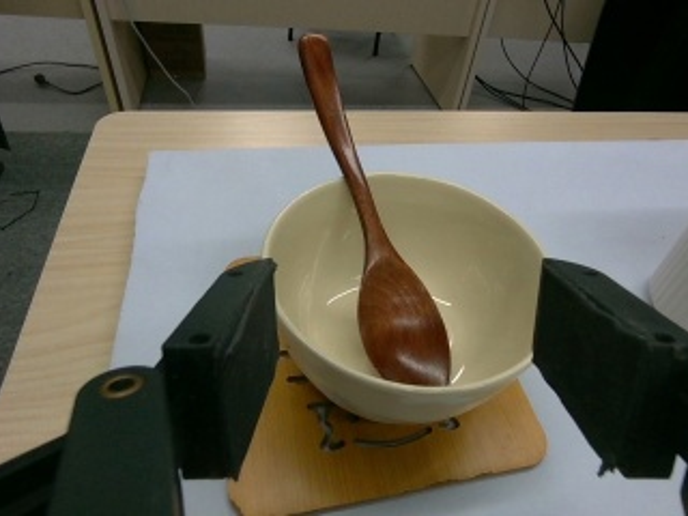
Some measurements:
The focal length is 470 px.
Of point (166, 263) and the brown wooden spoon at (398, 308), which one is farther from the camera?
Point (166, 263).
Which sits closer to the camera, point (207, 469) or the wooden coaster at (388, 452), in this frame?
Point (207, 469).
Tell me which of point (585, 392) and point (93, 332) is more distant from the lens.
Point (93, 332).
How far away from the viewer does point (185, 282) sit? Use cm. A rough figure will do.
About 26 cm.
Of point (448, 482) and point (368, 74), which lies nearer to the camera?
Point (448, 482).
